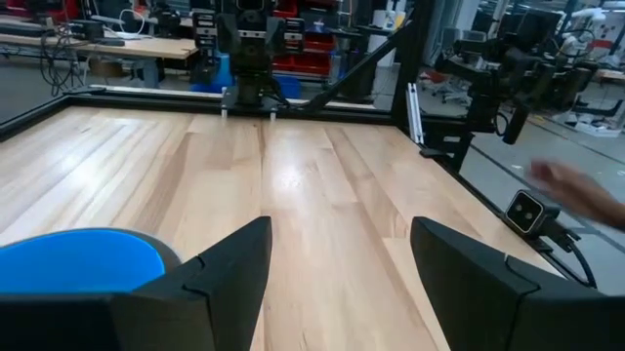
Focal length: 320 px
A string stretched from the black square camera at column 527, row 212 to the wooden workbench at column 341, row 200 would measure 24.4 centimeters.
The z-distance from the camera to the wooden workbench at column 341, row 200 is 43.8 centimeters.
